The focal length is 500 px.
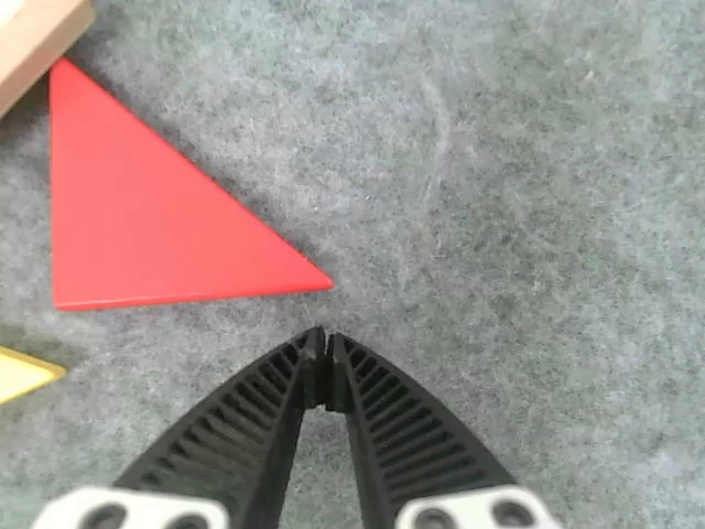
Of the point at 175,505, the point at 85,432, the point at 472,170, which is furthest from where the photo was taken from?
the point at 472,170

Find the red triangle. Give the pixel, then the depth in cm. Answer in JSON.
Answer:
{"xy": [143, 208], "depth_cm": 12.5}

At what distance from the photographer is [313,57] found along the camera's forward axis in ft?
0.48

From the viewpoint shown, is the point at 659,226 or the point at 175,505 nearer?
the point at 175,505

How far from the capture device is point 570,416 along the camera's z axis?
144 millimetres

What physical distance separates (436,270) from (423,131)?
0.135 feet

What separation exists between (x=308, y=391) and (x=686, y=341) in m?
0.12

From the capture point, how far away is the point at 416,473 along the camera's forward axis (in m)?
0.08

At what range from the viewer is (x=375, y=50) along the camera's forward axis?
0.15 metres

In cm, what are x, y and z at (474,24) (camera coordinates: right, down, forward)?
(3.4, -7.3, 15.2)

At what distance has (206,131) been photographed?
0.14 metres

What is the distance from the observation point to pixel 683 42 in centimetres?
16.1

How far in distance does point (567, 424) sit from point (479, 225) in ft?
0.21

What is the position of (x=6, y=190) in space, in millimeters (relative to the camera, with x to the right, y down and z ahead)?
(-93, -20, 130)

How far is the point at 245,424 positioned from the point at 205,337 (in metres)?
0.05

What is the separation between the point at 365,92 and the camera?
5.75 inches

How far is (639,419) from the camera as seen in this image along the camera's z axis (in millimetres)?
147

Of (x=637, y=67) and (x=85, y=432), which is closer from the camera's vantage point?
(x=85, y=432)
